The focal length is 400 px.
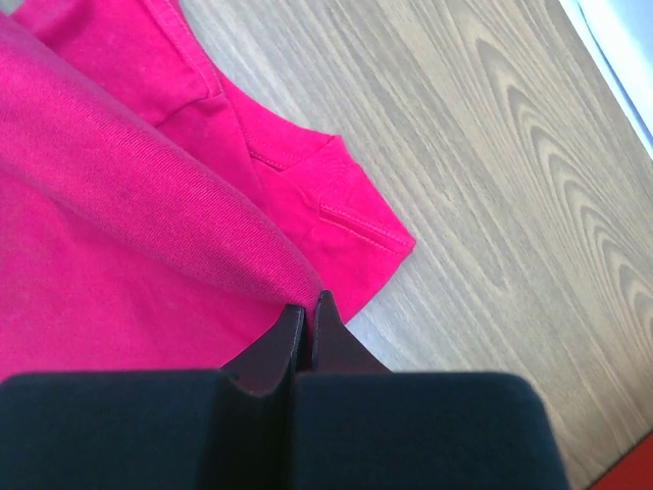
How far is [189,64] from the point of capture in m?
0.22

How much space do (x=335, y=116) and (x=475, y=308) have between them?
0.471 feet

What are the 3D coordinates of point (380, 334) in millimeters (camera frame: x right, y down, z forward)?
(30, 51, 236)

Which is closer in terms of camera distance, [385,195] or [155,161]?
[155,161]

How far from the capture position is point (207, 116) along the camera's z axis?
0.22 meters

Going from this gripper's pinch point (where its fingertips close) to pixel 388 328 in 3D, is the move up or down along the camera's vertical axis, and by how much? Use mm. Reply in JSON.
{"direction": "down", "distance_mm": 28}

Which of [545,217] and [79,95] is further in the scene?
[545,217]

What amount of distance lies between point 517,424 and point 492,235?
0.23m

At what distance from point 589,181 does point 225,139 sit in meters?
0.23

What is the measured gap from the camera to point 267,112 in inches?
8.98

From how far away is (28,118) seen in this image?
0.400 feet

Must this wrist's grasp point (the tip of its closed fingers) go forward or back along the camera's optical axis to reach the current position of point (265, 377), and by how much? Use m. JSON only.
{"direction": "back", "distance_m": 0.075}

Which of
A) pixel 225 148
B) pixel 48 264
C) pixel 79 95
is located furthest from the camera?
pixel 225 148

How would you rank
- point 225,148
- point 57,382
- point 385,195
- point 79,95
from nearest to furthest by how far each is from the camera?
1. point 57,382
2. point 79,95
3. point 225,148
4. point 385,195

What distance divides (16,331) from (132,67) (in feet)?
0.47

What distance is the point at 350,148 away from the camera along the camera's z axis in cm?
23.7

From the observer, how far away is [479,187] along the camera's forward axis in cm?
24.7

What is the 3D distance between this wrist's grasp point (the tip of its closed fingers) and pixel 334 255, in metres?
0.08

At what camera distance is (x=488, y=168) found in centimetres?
24.8

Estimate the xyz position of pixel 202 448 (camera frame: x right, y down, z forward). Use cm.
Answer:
(-1.1, 1.8, 3.5)

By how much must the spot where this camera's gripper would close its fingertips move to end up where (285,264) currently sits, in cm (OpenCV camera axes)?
(-0.9, -1.4, -1.4)

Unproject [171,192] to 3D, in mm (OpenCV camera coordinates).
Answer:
(-51, -18, 129)

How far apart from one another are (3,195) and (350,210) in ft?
0.56

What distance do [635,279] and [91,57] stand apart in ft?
1.15

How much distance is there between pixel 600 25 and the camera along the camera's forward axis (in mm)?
261

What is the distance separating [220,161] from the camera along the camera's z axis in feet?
0.71
